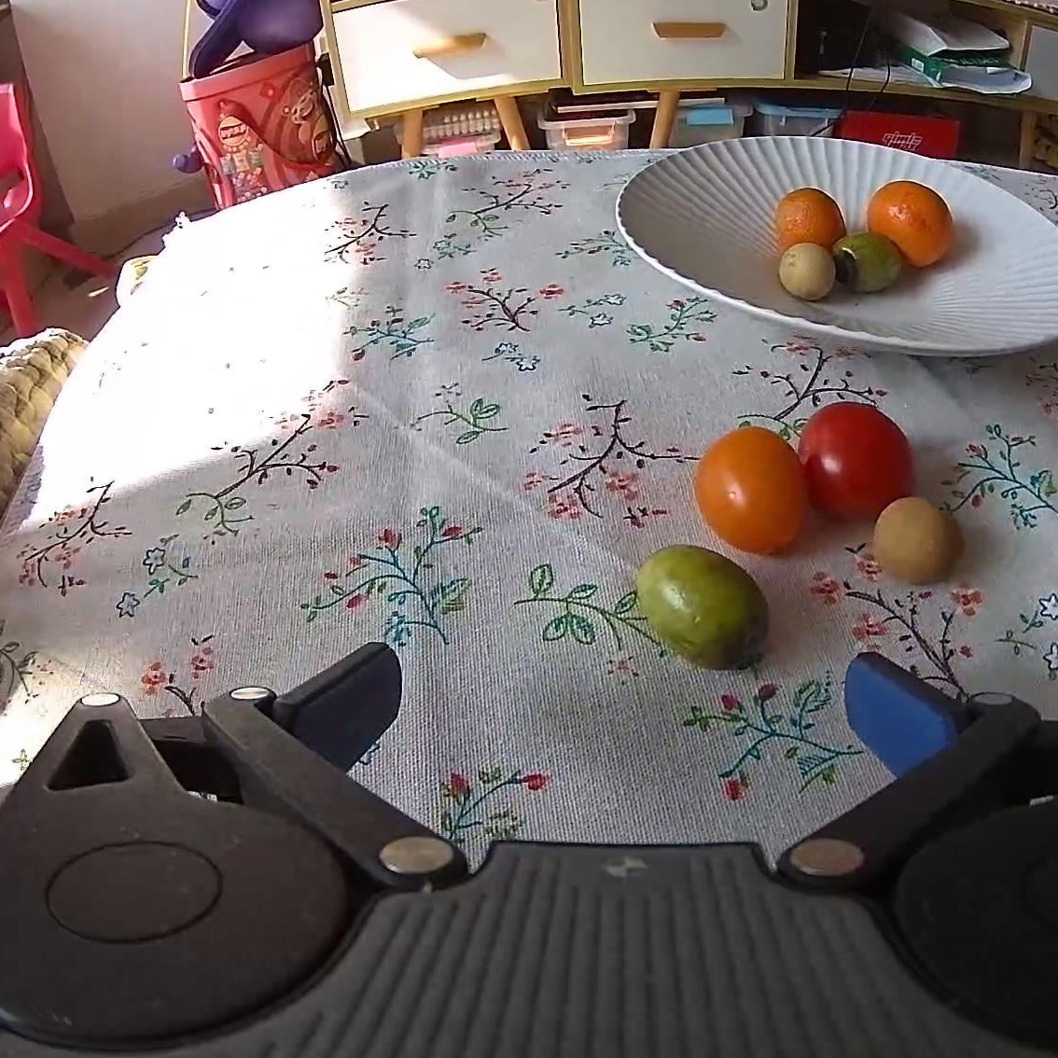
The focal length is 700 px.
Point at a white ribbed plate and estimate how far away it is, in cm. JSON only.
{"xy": [1015, 286], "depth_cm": 26.3}
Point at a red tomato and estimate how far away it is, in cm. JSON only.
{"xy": [855, 451], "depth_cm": 19.7}
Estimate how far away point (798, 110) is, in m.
1.164
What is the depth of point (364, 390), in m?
0.257
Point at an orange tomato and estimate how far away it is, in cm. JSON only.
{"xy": [750, 480], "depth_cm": 19.3}
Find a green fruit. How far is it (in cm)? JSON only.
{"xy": [703, 606], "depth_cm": 16.6}
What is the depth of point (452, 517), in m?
0.211
